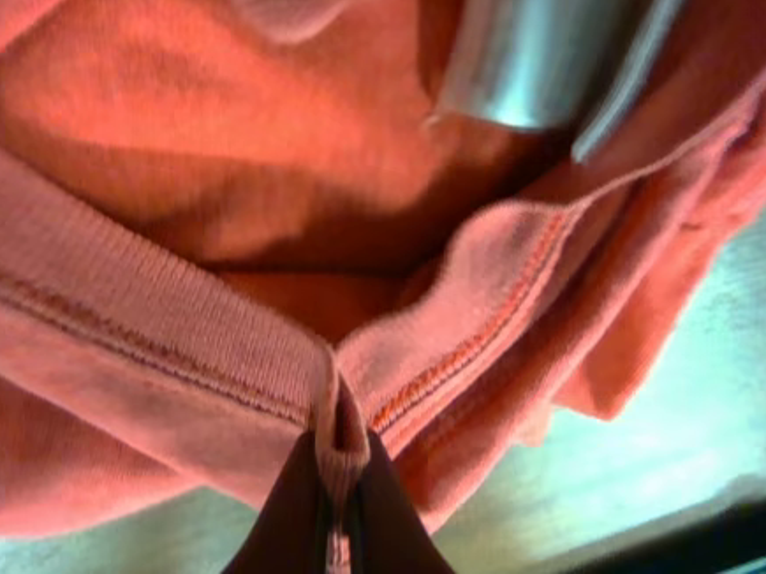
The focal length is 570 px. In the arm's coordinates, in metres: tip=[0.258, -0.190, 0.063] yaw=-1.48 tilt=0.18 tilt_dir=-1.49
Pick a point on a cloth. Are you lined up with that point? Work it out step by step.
Cloth: pixel (154, 256)
Where the gripper would land: (298, 266)
Offset right in the image: about -0.035 m
Offset up in the image: about 0.012 m
Image right, in the arm's axes = (cos(yaw), sin(yaw)) = (cos(-1.48), sin(-1.48)) = (0.091, -0.996)
Image up, in the arm's axes = (-sin(yaw), cos(yaw)) = (0.996, 0.091)
Move = offset right * image right + offset up * image up = -0.035 * (0.091, -0.996) + 0.012 * (0.996, 0.091) = (0.009, 0.036) m
Target = tip + move = (0.258, -0.190) + (0.009, 0.036) = (0.267, -0.154) m
Length of the move = sqrt(0.009^2 + 0.036^2) = 0.037 m
Lined up (within 0.02 m)? 0.037 >= 0.02, so no
